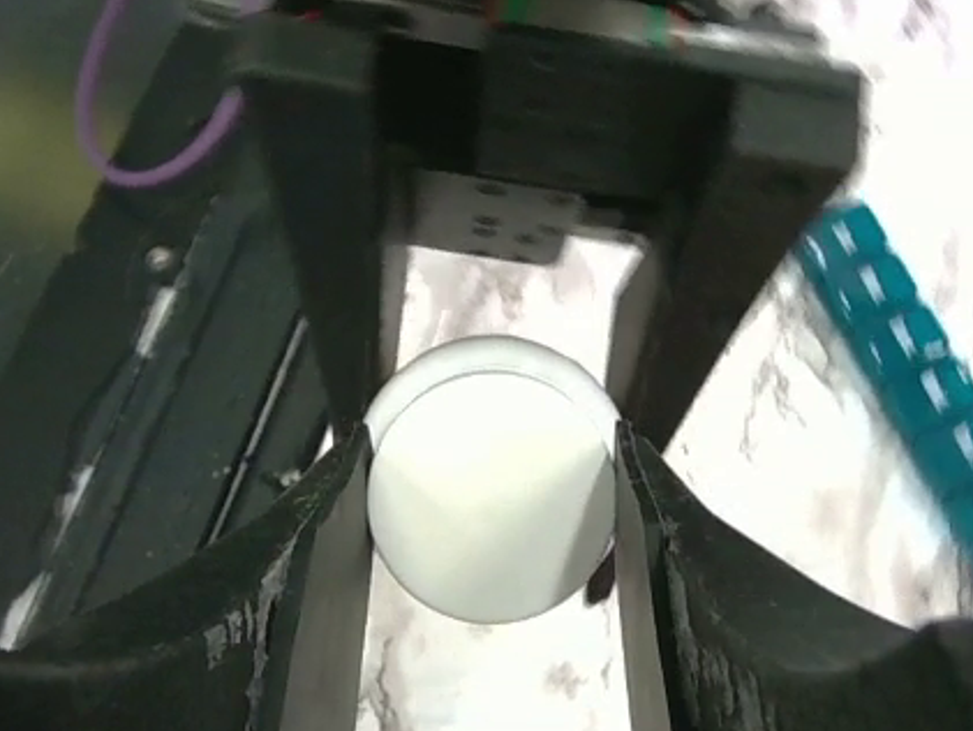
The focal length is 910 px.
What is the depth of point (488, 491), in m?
0.140
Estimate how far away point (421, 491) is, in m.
0.139
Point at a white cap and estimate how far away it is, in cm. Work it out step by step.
Location: (493, 429)
Opposite edges: (492, 336), (492, 623)
Apparent size = 623 - 336 = 287 px
True size ≈ 4.5 cm
Depth = focal length · true size / apparent size = 910 · 4.5 / 287 = 14.3 cm
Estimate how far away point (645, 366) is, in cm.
18.0
